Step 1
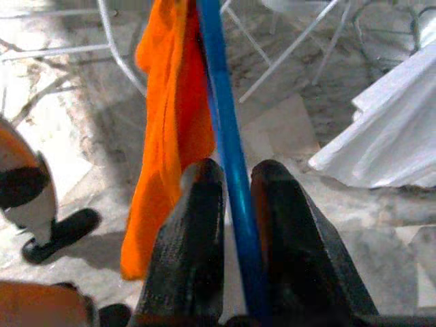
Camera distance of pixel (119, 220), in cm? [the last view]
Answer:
Roughly 74.5cm.
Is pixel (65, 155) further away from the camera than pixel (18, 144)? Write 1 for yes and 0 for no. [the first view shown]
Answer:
1
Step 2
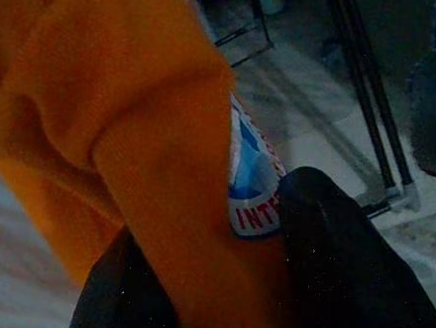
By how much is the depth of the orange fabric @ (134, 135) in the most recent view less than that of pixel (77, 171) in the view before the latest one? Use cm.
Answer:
72.5cm.
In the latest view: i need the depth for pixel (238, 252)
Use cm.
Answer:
Roughly 7.3cm.
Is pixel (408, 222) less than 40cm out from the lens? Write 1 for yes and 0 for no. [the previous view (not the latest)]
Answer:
0
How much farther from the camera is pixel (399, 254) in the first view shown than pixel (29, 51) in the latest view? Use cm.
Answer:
80.8cm.
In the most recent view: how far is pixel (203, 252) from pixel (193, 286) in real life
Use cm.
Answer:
Roughly 0.6cm.
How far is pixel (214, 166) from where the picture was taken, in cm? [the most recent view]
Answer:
Roughly 7.5cm.
